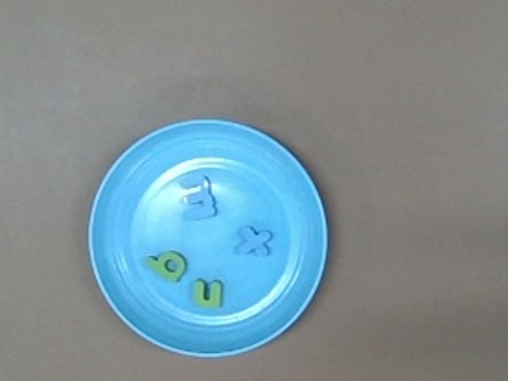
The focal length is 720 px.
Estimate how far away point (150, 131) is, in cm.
61.3
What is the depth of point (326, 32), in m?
0.604
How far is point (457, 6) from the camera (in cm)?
60.1
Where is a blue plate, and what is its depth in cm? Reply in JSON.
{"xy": [275, 300], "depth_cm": 61.7}
